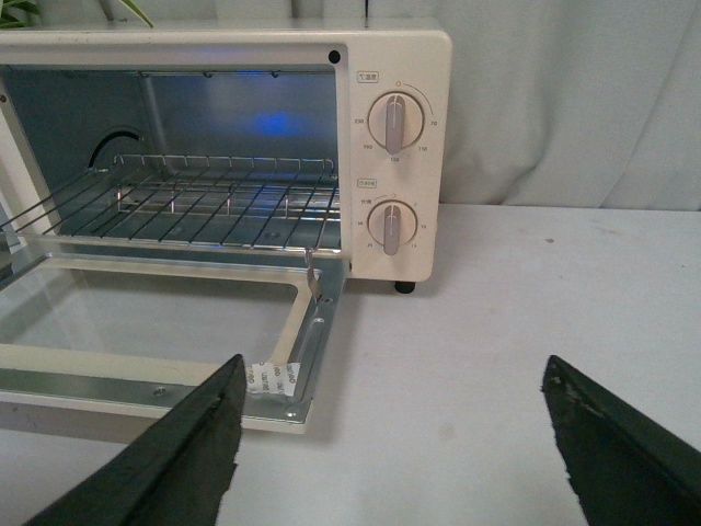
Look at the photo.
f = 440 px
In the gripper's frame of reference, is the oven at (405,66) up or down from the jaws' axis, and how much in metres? up: 0.044
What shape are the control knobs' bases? They are round.
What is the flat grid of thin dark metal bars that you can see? It is a wire rack.
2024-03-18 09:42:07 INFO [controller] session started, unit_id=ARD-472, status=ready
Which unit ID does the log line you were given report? Unit ID ARD-472
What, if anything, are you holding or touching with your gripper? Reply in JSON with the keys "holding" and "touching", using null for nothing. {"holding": null, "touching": null}
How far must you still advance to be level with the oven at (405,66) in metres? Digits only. 0.214
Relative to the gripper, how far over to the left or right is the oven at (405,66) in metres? right: 0.025
